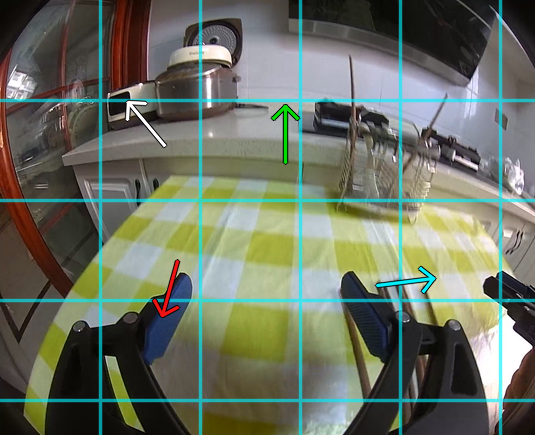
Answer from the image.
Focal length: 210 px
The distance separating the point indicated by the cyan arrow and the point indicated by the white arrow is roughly 95 cm.
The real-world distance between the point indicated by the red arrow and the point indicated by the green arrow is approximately 91 cm.
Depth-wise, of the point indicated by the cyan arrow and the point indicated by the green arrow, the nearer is the point indicated by the cyan arrow.
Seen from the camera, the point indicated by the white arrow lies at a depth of 53 cm.
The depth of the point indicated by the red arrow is 7 cm.
